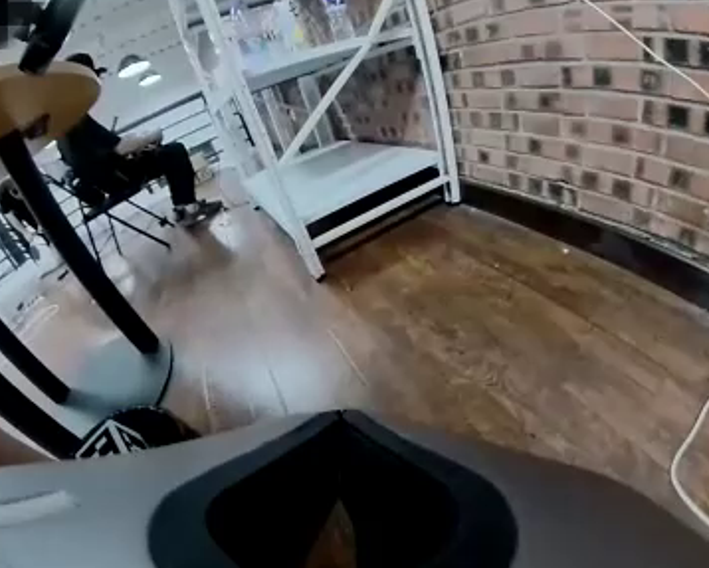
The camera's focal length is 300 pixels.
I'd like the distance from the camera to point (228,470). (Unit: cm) Estimated at 6.4 centimetres.
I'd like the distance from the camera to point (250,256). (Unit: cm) Estimated at 125.5 centimetres.
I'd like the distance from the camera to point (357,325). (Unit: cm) Estimated at 76.9 centimetres.
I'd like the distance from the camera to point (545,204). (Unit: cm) Estimated at 77.1 centimetres.
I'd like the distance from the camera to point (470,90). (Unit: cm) Estimated at 79.4 centimetres.
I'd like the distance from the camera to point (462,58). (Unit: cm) Estimated at 73.9 centimetres.
